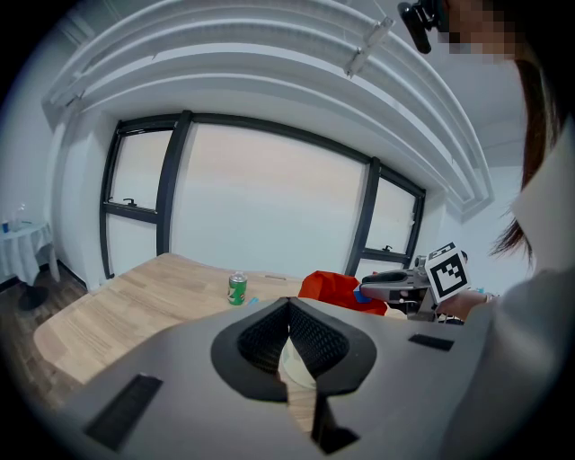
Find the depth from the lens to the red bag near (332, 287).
320 millimeters
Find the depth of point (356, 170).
1099 millimeters
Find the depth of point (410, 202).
1239 millimeters
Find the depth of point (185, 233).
967 millimeters
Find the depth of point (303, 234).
1112 millimeters
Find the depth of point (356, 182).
1118 millimeters
